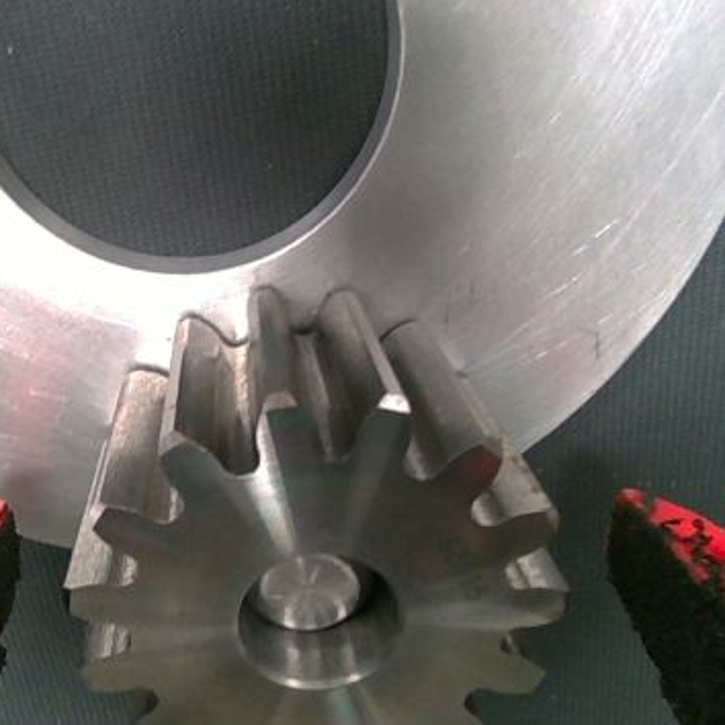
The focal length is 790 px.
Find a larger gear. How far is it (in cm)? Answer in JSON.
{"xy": [314, 568], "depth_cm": 8.2}
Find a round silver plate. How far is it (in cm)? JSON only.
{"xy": [588, 35], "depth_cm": 8.7}
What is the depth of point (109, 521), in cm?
7.5
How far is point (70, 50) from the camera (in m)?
0.092
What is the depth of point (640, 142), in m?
0.091
